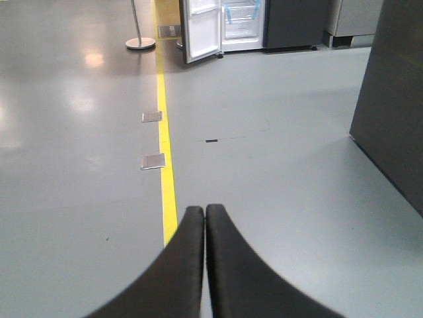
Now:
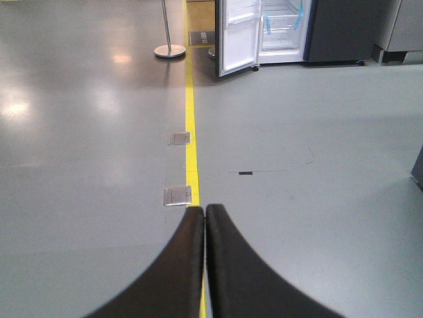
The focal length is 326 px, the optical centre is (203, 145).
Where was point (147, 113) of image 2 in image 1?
[122, 97]
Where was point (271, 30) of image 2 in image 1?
[232, 20]
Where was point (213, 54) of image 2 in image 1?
[181, 45]
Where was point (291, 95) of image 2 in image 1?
[251, 76]
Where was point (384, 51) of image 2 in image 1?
[333, 36]
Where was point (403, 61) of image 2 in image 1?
[350, 45]
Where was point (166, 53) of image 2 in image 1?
[137, 45]
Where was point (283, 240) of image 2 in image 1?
[242, 188]
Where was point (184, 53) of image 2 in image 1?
[154, 45]
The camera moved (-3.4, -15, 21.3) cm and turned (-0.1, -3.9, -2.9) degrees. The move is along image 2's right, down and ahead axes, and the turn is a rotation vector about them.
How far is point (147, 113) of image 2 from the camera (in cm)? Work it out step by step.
Match in image 1: (122, 97)
Lens distortion: small
With the camera's turn undone = (122, 97) rotated by (0.1, 3.9, 2.9) degrees = (148, 94)
Shift in y = 94 - 113 = -19 px
Pixels from centre = 94 - 145 = -51 px
Depth = (focal length · move down - pixels from centre · move ahead) / shift = (326 · (-15) - (-51) · 21.3) / (-19) = (-4890 - (-1086.3)) / (-19) = -3803.7 / (-19) = 200.2 cm
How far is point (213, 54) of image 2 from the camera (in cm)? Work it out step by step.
Match in image 1: (181, 45)
Lens distortion: small
With the camera's turn undone = (181, 45) rotated by (0.1, 3.9, 2.9) degrees = (208, 44)
Shift in y = 44 - 54 = -10 px
Pixels from centre = 44 - 145 = -101 px
Depth = (focal length · move down - pixels from centre · move ahead) / shift = (326 · (-15) - (-101) · 21.3) / (-10) = (-4890 - (-2151.3)) / (-10) = -2738.7 / (-10) = 273.9 cm
